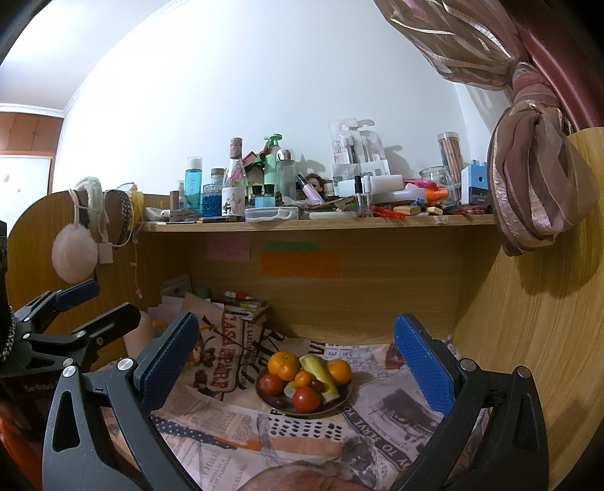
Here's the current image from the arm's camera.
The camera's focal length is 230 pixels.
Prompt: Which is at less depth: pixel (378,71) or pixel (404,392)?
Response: pixel (404,392)

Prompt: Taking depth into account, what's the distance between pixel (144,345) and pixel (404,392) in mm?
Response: 572

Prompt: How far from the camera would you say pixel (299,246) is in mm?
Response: 584

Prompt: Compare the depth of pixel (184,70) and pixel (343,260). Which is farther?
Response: pixel (184,70)

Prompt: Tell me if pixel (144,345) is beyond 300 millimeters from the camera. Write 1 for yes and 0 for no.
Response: 1

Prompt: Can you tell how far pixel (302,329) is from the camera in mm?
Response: 607

